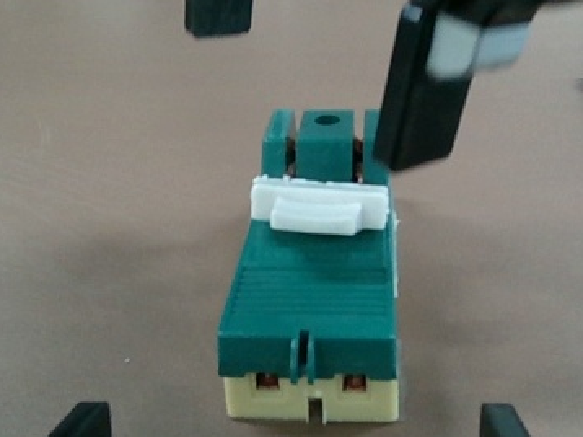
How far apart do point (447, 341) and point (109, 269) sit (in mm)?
121

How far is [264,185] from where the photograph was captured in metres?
0.178

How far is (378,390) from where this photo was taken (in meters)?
0.155

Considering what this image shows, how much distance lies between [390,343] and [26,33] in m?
0.506

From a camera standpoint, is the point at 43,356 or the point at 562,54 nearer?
the point at 43,356

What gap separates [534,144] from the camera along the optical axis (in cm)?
30.1

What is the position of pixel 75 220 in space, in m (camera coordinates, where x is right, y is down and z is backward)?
(-0.088, 0.001, -0.263)

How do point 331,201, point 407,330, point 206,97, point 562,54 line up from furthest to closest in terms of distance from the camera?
point 562,54, point 206,97, point 407,330, point 331,201

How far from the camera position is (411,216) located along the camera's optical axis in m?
0.252

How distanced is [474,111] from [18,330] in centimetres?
25.1

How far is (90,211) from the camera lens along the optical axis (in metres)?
0.269

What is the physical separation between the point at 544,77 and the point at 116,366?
318 mm

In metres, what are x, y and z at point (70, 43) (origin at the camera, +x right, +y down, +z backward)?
(-0.174, -0.139, -0.508)

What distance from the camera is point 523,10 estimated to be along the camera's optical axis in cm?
12.6

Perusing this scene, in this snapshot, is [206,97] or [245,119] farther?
[206,97]

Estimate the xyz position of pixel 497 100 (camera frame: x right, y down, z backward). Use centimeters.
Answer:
(11.9, -6.8, -35.7)

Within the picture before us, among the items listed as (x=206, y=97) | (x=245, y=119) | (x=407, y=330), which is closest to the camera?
(x=407, y=330)

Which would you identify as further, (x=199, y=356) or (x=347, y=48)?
(x=347, y=48)

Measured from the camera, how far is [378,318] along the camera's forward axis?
5.98 inches

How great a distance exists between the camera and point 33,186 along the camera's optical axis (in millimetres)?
292

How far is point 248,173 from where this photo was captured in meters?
0.292

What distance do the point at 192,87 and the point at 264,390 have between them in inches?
10.99
